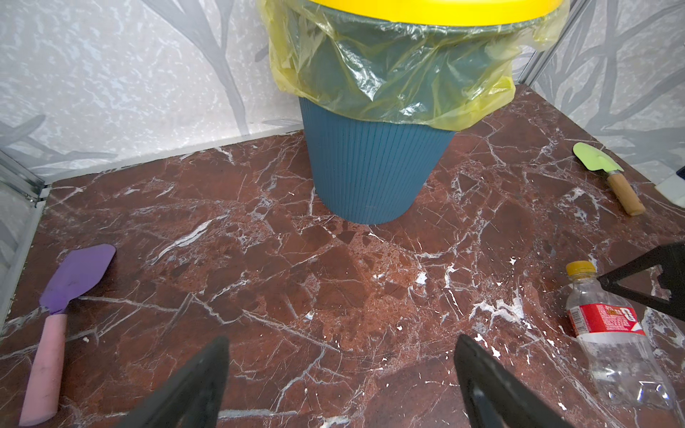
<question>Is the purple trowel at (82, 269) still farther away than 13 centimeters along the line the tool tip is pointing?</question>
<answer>Yes.</answer>
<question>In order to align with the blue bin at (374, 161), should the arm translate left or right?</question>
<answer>right</answer>
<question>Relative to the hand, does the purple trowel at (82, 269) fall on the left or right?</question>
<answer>left</answer>
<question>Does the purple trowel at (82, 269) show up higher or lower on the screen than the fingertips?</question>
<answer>Higher.</answer>
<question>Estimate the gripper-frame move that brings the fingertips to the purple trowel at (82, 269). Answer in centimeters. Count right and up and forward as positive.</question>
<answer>-36, -13, 21</answer>
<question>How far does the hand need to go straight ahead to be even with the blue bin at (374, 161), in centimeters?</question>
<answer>21</answer>
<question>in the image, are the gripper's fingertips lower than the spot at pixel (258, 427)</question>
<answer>No.</answer>
